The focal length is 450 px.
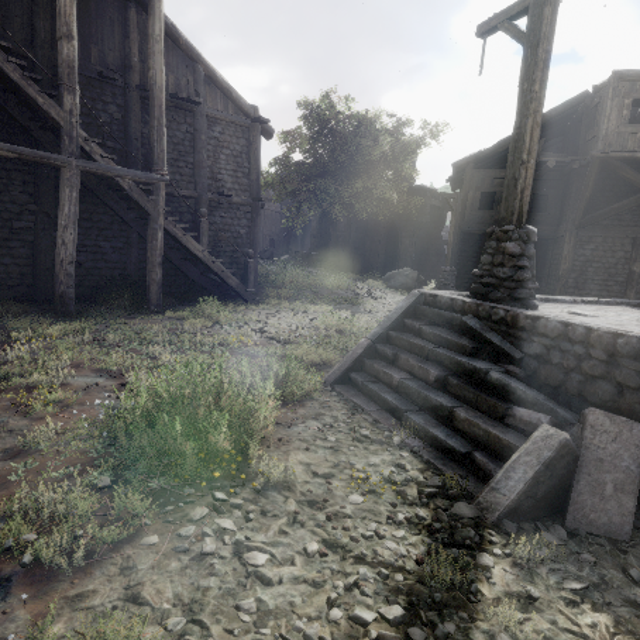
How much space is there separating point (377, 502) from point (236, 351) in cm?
548

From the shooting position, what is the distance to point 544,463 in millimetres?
4090

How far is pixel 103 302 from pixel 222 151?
23.1 ft

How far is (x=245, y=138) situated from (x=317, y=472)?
1515 centimetres

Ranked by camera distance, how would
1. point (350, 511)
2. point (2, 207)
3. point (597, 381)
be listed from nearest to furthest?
1. point (350, 511)
2. point (597, 381)
3. point (2, 207)

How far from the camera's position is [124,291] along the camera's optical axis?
504 inches

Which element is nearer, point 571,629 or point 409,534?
point 571,629

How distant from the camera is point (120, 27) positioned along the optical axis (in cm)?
1302

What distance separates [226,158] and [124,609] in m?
15.9

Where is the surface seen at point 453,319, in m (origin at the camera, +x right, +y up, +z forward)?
(1.96, 0.01, 6.79)

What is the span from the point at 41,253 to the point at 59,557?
38.1ft

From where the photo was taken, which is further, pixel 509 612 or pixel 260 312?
pixel 260 312

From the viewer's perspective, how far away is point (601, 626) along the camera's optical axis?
299 centimetres

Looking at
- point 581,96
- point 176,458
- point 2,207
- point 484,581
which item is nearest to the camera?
point 484,581

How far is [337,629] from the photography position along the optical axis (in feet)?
8.97

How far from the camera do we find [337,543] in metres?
3.51

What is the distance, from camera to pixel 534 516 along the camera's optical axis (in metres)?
4.16

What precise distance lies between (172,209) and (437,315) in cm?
1111

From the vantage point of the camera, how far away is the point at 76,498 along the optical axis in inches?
143

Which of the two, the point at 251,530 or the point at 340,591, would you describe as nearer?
the point at 340,591

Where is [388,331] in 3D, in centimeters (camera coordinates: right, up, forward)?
(110, -19, 746)

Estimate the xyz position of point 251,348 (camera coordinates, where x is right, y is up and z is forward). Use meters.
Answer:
(-1.41, -0.59, 9.16)

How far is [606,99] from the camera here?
17468 mm
